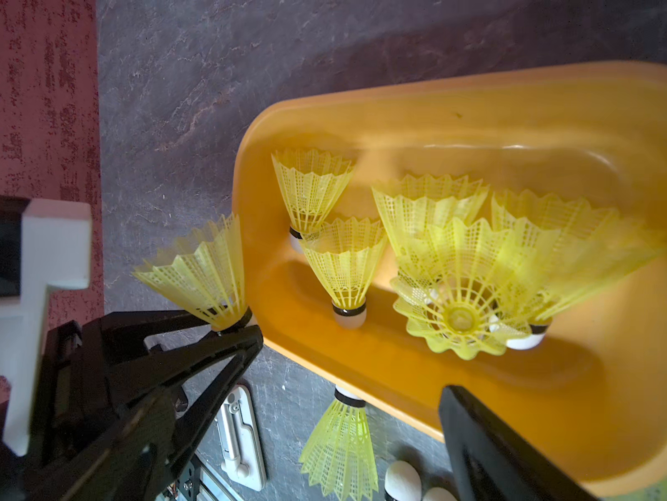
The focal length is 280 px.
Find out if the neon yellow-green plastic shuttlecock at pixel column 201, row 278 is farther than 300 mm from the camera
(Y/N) N
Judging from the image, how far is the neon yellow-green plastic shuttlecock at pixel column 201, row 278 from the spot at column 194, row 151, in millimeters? 251 mm
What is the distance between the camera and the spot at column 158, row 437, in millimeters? 81 mm
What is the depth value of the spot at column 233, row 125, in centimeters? 30.1 cm
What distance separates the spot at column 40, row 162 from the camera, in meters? 0.464 m
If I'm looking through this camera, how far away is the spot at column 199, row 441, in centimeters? 15.1 cm
